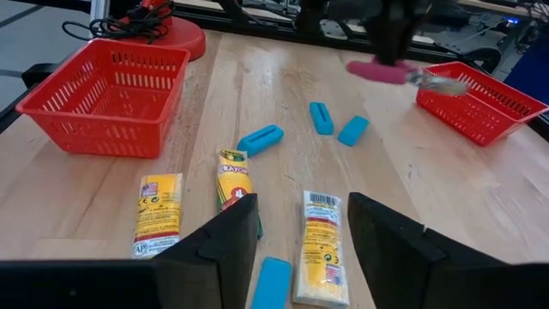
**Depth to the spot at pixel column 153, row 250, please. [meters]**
0.193m

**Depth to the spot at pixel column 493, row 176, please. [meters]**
0.352m

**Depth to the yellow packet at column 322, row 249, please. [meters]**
0.215m

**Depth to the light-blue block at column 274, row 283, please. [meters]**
0.198m

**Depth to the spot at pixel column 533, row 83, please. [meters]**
2.563m

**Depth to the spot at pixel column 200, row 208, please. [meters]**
0.247m

